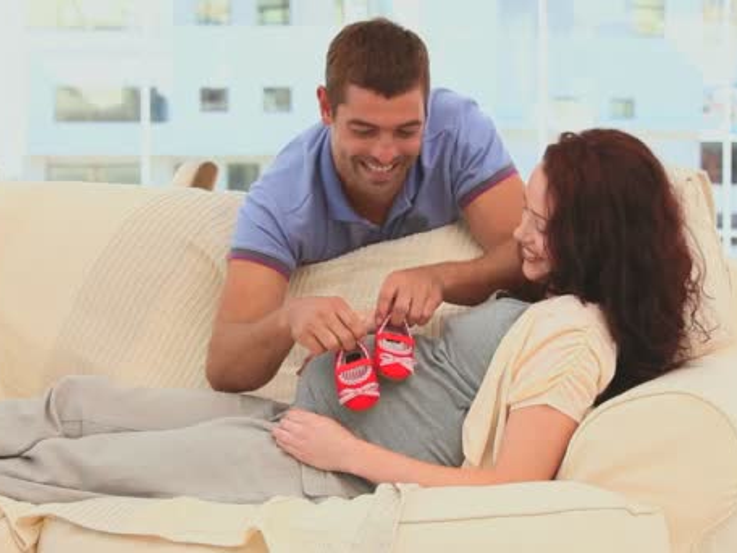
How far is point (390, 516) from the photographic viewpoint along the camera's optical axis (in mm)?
1659

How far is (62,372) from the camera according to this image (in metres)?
2.50

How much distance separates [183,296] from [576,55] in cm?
689

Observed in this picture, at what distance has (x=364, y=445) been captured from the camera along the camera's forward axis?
188 centimetres

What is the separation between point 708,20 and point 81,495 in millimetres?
7971

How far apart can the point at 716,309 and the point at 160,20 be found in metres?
7.01

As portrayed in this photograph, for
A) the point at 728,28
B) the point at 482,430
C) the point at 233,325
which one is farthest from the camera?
the point at 728,28

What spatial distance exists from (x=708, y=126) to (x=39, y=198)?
7.00 meters

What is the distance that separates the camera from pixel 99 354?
2.50 m

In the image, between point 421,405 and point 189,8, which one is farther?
point 189,8

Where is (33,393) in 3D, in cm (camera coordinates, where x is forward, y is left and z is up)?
(251, 59, -21)

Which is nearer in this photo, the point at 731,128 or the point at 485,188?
the point at 485,188

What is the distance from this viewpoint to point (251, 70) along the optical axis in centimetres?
909

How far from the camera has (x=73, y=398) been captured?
214 centimetres

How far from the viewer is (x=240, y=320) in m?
2.32

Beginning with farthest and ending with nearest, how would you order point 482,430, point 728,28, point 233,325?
point 728,28 > point 233,325 > point 482,430

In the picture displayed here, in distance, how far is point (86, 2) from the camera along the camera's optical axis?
8.75 meters

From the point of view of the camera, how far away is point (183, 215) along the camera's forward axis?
2605 mm

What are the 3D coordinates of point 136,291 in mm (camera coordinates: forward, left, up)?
(2546, 414, -27)

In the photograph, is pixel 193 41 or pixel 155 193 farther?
pixel 193 41

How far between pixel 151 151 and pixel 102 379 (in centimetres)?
696

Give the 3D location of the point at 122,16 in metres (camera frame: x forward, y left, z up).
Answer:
(8.69, 1.50, 1.58)

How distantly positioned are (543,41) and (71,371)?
672 centimetres
